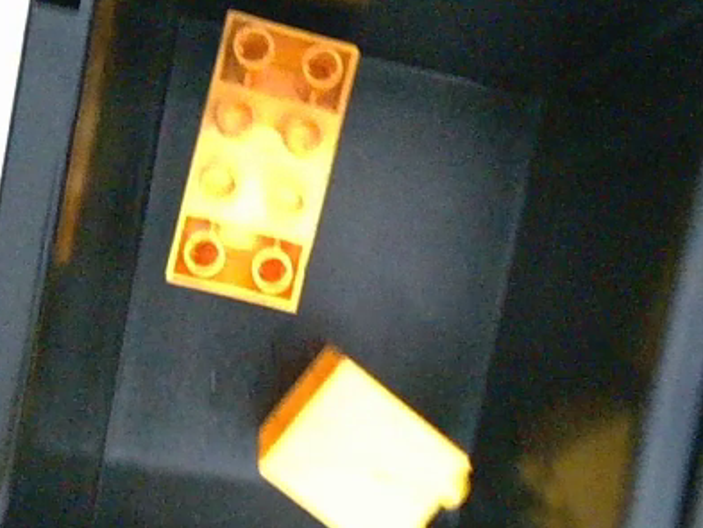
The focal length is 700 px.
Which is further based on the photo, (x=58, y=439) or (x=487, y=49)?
(x=487, y=49)

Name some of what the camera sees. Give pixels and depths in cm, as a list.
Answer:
- end bin (0, 342): 10.4 cm

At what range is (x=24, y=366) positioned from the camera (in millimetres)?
105

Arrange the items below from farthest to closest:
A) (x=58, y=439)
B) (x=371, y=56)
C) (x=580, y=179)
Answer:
(x=371, y=56), (x=580, y=179), (x=58, y=439)

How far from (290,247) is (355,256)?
25 millimetres

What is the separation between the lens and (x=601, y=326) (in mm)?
143

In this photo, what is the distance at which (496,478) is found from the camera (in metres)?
0.18

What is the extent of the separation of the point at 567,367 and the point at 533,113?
0.253 ft

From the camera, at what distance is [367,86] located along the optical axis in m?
0.19

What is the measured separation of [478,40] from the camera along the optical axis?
168mm

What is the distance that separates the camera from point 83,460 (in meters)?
0.16

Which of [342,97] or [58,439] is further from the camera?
[342,97]

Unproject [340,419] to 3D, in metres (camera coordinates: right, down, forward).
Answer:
(-0.002, 0.035, 0.157)

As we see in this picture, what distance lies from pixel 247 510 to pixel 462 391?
6.8 cm

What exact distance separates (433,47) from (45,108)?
0.10 m

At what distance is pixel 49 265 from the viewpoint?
0.350 feet

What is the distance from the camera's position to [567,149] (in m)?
0.18

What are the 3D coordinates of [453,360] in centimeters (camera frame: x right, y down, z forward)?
(2.8, 2.7, 19.4)
